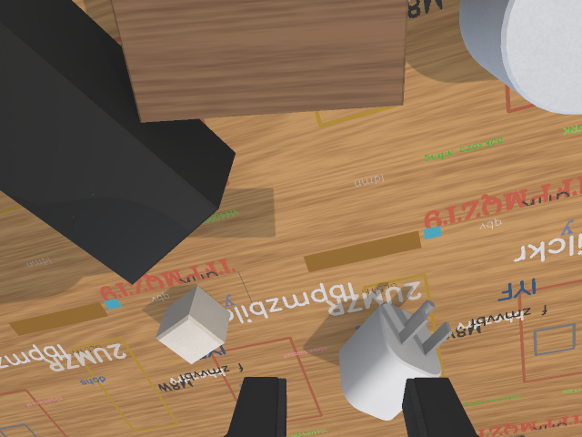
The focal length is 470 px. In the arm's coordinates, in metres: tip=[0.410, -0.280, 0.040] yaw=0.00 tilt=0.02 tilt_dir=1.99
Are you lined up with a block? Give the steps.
Block: pixel (261, 55)
Spot straight below the gripper: (326, 187)
Gap right in the picture ≈ -0.021 m
Gap up in the picture ≈ 0.061 m
Picture right, in the arm's axes = (cos(yaw), sin(yaw)) = (cos(0.00), sin(0.00)) = (1.000, 0.000)
Picture up, in the arm's axes = (-sin(yaw), cos(yaw)) = (0.000, 1.000)
Move = gap right · picture right + gap up · picture up = -0.021 · (1.000, 0.000) + 0.061 · (0.000, 1.000) = (-0.021, 0.061) m
Target = tip + move = (0.410, -0.280) + (-0.021, 0.061) = (0.389, -0.219) m
Length of the move = √((-0.021)² + 0.061²) = 0.065 m
Lined up (within 0.02 m)? 0.065 ≥ 0.02, so no
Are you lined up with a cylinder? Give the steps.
Cylinder: pixel (529, 47)
Spot straight below the gripper: (326, 187)
Gap right in the picture ≈ 0.050 m
Gap up in the picture ≈ 0.063 m
Picture right, in the arm's axes = (cos(yaw), sin(yaw)) = (cos(0.00), sin(0.00)) = (1.000, 0.000)
Picture up, in the arm's axes = (-sin(yaw), cos(yaw)) = (0.000, 1.000)
Move = gap right · picture right + gap up · picture up = 0.050 · (1.000, 0.000) + 0.063 · (0.000, 1.000) = (0.050, 0.063) m
Target = tip + move = (0.410, -0.280) + (0.050, 0.063) = (0.460, -0.217) m
Length of the move = √(0.050² + 0.063²) = 0.080 m
Lined up (within 0.02 m)? 0.080 ≥ 0.02, so no
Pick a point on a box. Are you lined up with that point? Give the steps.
Box: pixel (97, 142)
Spot straight below the gripper: (326, 187)
Gap right in the picture ≈ -0.068 m
Gap up in the picture ≈ 0.038 m
Picture right, in the arm's axes = (cos(yaw), sin(yaw)) = (cos(0.00), sin(0.00)) = (1.000, 0.000)
Picture up, in the arm's axes = (-sin(yaw), cos(yaw)) = (0.000, 1.000)
Move = gap right · picture right + gap up · picture up = -0.068 · (1.000, 0.000) + 0.038 · (0.000, 1.000) = (-0.068, 0.038) m
Target = tip + move = (0.410, -0.280) + (-0.068, 0.038) = (0.342, -0.242) m
Length of the move = √((-0.068)² + 0.038²) = 0.078 m
Lined up (within 0.02 m)? 0.078 ≥ 0.02, so no
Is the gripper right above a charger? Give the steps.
Charger: pixel (389, 358)
Spot straight below the gripper: (326, 187)
Gap right in the picture ≈ 0.027 m
Gap up in the picture ≈ -0.061 m
Picture right, in the arm's axes = (cos(yaw), sin(yaw)) = (cos(0.00), sin(0.00)) = (1.000, 0.000)
Picture up, in the arm's axes = (-sin(yaw), cos(yaw)) = (0.000, 1.000)
Move = gap right · picture right + gap up · picture up = 0.027 · (1.000, 0.000) + (-0.061) · (0.000, 1.000) = (0.027, -0.061) m
Target = tip + move = (0.410, -0.280) + (0.027, -0.061) = (0.437, -0.341) m
Length of the move = √(0.027² + (-0.061)²) = 0.067 m
Lined up (within 0.02 m)? 0.067 ≥ 0.02, so no
